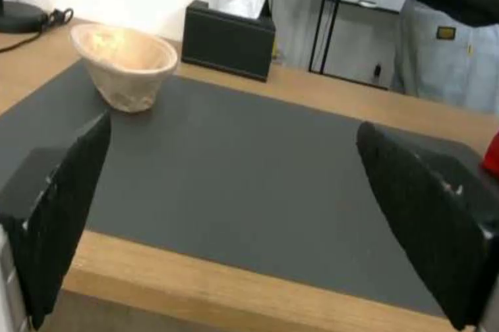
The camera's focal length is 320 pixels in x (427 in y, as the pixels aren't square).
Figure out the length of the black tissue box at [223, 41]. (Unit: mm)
approx. 197 mm
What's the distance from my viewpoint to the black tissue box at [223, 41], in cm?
approx. 70.7 cm
